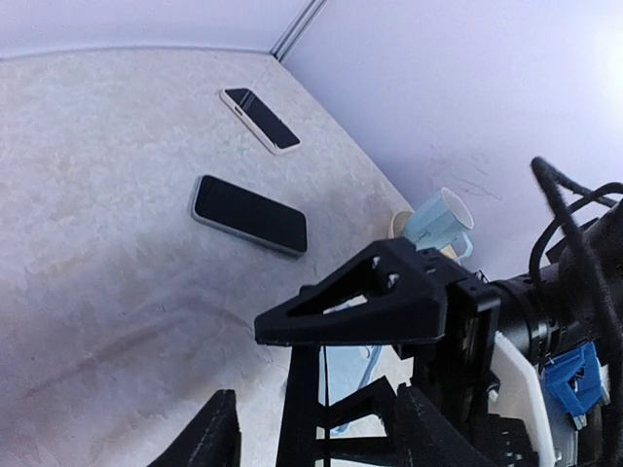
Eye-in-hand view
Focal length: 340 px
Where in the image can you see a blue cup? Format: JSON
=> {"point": [436, 220]}
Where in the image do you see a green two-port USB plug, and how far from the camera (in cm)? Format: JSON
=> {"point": null, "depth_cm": null}
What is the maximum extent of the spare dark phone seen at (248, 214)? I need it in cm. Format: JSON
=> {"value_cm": 15.2}
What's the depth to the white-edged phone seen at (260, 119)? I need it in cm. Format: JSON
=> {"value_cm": 52.5}
